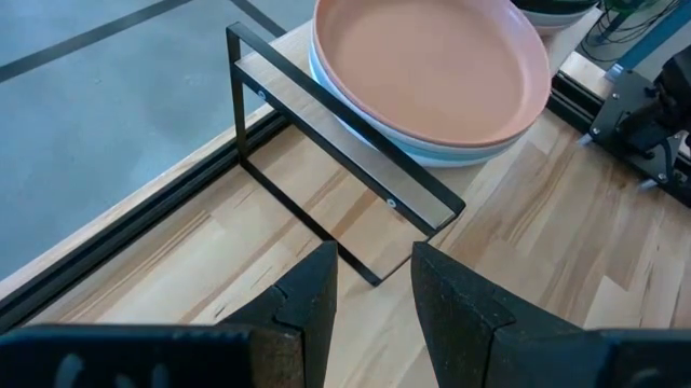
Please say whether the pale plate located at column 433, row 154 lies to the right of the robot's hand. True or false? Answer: true
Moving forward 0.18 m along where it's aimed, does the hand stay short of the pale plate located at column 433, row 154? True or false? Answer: false
